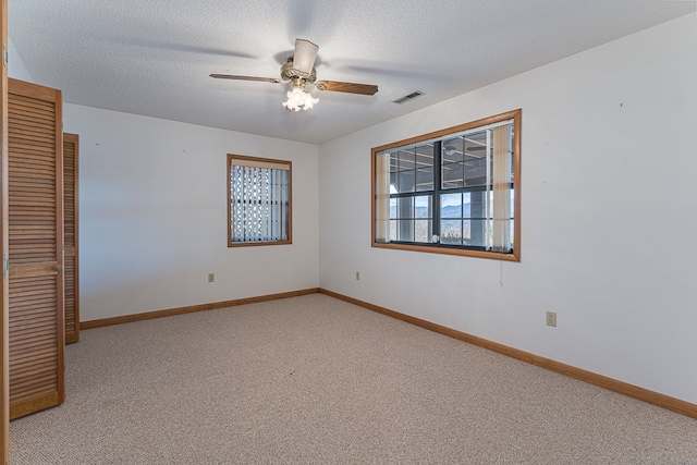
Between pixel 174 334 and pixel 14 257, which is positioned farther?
pixel 174 334

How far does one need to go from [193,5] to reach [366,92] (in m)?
1.21

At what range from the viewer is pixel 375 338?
3416 mm

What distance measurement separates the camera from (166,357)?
292 centimetres

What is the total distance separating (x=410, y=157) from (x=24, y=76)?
3.75m

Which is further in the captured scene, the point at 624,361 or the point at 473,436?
the point at 624,361

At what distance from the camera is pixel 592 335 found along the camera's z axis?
247 centimetres

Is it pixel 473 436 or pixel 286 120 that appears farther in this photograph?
pixel 286 120

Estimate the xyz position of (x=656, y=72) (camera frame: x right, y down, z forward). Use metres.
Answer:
(2.03, -1.06, 2.18)

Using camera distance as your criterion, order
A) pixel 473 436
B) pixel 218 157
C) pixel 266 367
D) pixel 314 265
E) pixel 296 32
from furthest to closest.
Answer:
1. pixel 314 265
2. pixel 218 157
3. pixel 266 367
4. pixel 296 32
5. pixel 473 436

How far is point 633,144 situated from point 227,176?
4.37 meters

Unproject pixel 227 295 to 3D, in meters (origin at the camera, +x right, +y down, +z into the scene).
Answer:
(-1.72, 0.90, 4.69)

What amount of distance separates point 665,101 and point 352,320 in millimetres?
3357

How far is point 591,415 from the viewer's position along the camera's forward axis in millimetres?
2051

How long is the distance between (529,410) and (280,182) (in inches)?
167

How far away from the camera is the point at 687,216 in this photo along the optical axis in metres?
2.07

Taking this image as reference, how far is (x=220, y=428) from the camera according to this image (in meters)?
1.92

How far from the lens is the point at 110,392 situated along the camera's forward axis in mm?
2324

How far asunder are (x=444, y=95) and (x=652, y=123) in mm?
1697

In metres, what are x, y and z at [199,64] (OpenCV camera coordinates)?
(-1.21, -1.37, 2.69)

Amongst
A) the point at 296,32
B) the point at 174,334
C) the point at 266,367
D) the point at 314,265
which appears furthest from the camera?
the point at 314,265

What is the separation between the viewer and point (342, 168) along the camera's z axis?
5.00 m

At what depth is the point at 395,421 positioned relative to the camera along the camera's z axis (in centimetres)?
198
